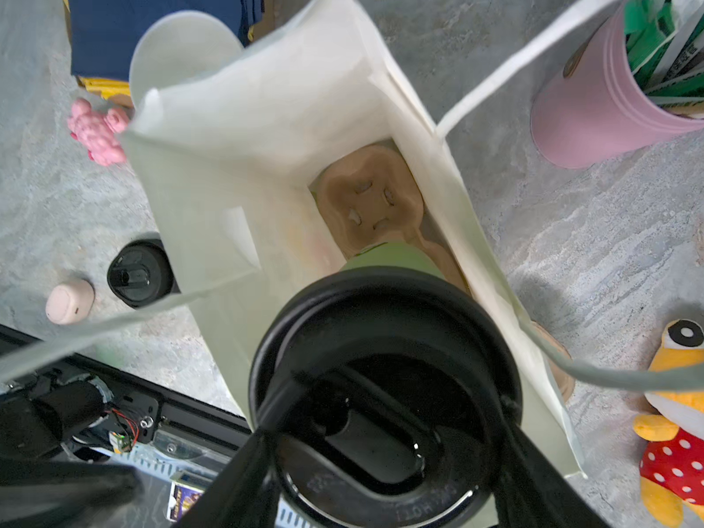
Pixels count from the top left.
Q: At which pixel can you see the brown pulp carrier, and how far away, in cm? Answer 'NOT_FOUND' if you can't see it.
A: x=370, y=206, 34.3 cm
